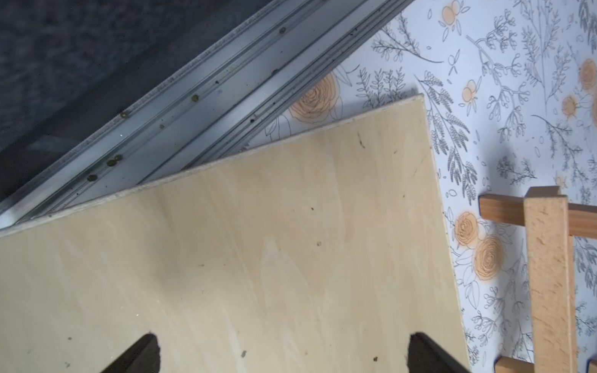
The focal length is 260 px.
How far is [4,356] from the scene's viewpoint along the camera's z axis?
4.32 inches

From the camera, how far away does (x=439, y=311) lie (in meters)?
0.211

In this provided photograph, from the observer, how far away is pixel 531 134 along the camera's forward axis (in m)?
0.253

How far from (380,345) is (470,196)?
13.8 cm

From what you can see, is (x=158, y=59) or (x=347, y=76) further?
(x=347, y=76)

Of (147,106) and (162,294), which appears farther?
(147,106)

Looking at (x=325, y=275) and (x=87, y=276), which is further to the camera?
(x=325, y=275)

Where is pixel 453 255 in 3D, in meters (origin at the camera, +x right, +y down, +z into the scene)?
(0.131, 0.056, 0.227)

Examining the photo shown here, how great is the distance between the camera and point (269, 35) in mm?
208

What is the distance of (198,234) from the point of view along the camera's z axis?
0.462 ft

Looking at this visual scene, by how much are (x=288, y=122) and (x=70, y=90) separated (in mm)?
108

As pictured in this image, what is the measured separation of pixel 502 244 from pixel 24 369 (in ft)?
1.148

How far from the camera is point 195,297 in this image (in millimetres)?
141

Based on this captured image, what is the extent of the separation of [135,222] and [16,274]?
55mm

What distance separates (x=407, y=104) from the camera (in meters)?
0.189

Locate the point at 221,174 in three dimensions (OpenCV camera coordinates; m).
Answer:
(-0.044, -0.006, 0.144)

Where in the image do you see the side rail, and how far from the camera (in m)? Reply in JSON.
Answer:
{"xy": [189, 103], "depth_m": 0.185}

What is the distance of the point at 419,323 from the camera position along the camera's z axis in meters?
0.206
